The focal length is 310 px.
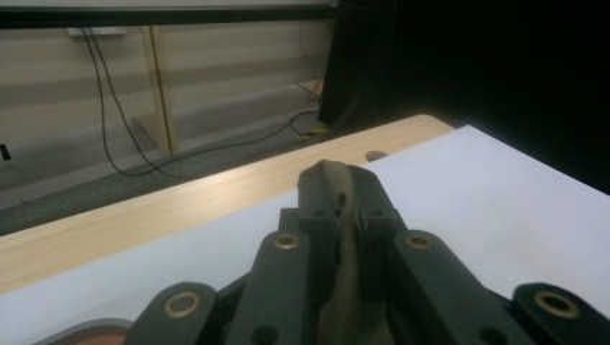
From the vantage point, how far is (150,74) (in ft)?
4.121

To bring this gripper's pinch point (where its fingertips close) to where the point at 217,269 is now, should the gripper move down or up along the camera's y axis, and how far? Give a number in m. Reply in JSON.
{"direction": "down", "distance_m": 0.090}

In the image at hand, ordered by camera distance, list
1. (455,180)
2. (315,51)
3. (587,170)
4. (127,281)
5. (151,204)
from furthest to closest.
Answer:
(315,51) > (587,170) > (455,180) > (151,204) > (127,281)

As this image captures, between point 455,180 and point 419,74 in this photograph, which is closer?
point 455,180

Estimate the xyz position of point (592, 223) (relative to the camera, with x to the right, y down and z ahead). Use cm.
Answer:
(40.8, 7.3, 43.8)

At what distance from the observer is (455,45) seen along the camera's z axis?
123.9 cm

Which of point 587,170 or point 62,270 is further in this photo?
point 587,170

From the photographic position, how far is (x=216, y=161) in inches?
59.99

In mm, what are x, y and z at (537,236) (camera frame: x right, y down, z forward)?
(306, 85, 404)

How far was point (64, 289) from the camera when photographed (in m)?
0.272

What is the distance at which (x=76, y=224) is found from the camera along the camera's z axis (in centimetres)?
35.3

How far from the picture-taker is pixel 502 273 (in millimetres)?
349

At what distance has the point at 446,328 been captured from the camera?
50 millimetres

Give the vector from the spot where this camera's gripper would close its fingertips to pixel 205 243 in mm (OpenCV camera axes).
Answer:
(-116, 70, 219)

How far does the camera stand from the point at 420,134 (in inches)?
24.86

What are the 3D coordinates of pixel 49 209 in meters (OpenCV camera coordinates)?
(-0.952, 0.140, 1.155)

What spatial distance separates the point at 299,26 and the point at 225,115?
679mm

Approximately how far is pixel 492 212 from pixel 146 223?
1.498 feet

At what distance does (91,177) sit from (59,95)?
37.8 centimetres

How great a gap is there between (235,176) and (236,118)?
1.490 m

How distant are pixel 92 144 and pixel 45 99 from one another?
1.537ft

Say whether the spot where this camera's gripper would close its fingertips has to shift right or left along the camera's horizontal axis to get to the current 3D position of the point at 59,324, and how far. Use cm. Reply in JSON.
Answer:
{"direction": "left", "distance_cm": 20.8}

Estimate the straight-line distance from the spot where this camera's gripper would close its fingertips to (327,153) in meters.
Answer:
0.427

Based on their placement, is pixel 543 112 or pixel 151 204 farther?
pixel 543 112

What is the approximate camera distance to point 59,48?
101.6cm

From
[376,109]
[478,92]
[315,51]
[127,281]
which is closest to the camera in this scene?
[127,281]

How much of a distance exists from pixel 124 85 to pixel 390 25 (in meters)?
1.131
